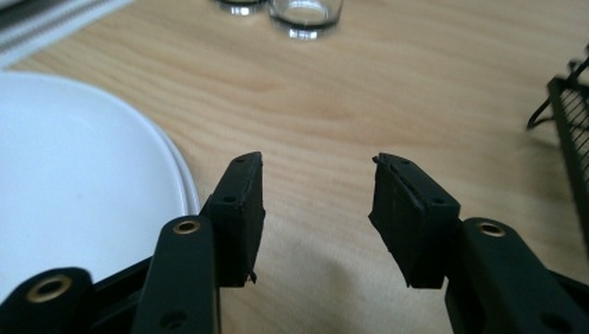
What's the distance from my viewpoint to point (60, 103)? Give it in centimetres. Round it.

14 cm

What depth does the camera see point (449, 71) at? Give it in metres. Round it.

0.22 m

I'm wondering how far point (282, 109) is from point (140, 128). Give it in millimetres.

79 mm

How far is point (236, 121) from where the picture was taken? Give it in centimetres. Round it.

17 cm

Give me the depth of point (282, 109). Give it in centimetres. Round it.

18 cm

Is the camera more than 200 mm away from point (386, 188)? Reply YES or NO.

NO

